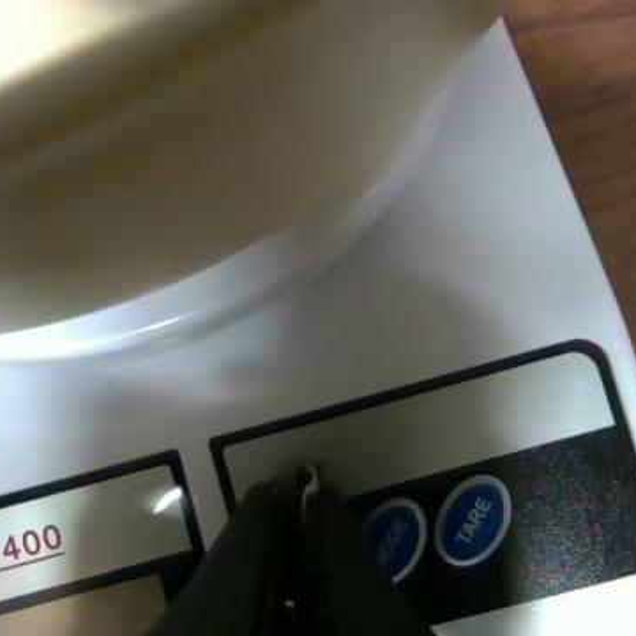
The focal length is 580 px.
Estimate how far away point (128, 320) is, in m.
0.10
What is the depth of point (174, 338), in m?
0.10
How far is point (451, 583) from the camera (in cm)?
9.3
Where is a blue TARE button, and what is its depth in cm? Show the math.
Position in the image: (474, 518)
Edge pixels: (452, 562), (493, 480)
Span in the image = sqrt((493 - 452)**2 + (562 - 480)**2) = 92 px
Physical span ~ 1.5 cm
Depth = focal length * physical span / span in the image = 580 * 1.5 / 92 = 9.5 cm
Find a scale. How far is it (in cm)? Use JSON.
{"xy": [6, 493], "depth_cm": 9.8}
